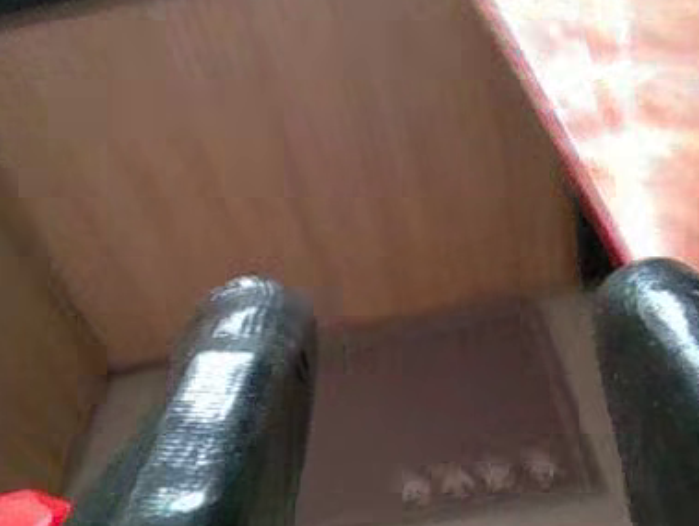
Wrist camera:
sensor-to-pixel (640, 497) distance (cm): 9
which nearer pixel (698, 191) vs pixel (537, 91): pixel (698, 191)
which farther pixel (666, 299) vs pixel (469, 477): pixel (469, 477)
pixel (661, 436) depth estimate (cm): 8
lens-to-pixel (417, 486) distance (cm): 115
